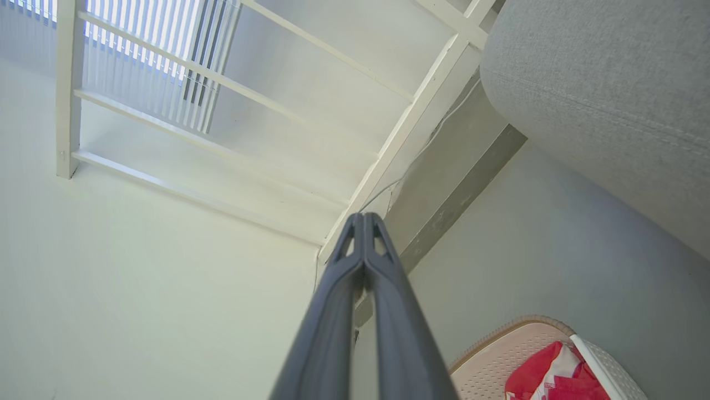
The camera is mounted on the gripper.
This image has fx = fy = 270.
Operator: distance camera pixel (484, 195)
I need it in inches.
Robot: 27 inches.
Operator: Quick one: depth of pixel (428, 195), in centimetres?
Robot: 80 centimetres.
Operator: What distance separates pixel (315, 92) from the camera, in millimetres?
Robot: 908 millimetres.
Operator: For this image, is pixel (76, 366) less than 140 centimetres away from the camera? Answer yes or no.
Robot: Yes.
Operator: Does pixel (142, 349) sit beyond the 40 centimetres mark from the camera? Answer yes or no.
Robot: Yes.
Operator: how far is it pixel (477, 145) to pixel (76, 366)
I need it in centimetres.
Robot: 121 centimetres.
